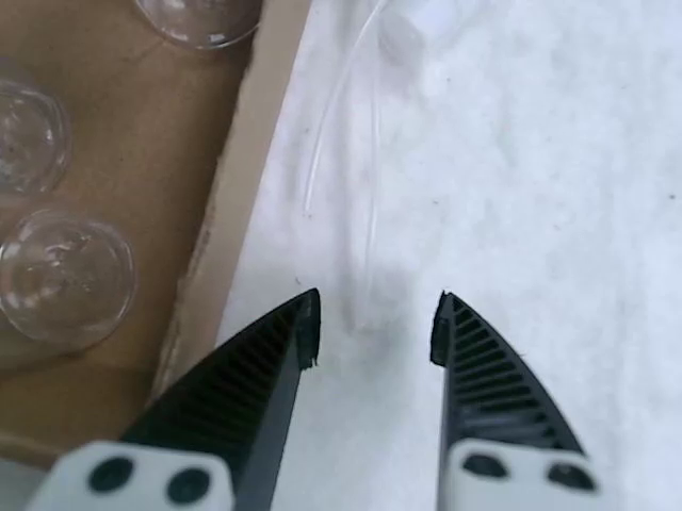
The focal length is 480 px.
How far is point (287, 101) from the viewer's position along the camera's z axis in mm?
146

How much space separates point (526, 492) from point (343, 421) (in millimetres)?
76

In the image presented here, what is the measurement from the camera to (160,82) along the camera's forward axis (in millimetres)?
145

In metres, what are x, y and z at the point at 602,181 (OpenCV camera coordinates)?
(0.075, -0.022, 0.145)

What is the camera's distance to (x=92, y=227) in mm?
142

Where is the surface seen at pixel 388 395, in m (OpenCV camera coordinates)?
(0.011, 0.041, 0.141)

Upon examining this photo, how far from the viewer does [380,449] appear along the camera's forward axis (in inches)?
5.51

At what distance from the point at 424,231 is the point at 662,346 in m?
0.077

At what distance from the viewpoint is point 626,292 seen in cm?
14.2

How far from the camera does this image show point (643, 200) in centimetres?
14.4

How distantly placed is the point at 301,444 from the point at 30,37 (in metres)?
0.147

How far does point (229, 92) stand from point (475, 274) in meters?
0.092

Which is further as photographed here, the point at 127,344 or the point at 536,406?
the point at 127,344

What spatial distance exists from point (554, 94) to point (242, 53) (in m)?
0.095

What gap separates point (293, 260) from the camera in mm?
143

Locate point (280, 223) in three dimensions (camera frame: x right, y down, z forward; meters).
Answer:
(-0.021, -0.010, 0.143)

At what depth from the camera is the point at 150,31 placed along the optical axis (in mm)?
146

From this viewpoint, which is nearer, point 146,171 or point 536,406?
point 536,406

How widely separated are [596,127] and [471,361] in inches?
3.53

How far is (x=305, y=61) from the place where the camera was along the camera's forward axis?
147mm

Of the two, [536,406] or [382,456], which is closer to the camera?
[536,406]
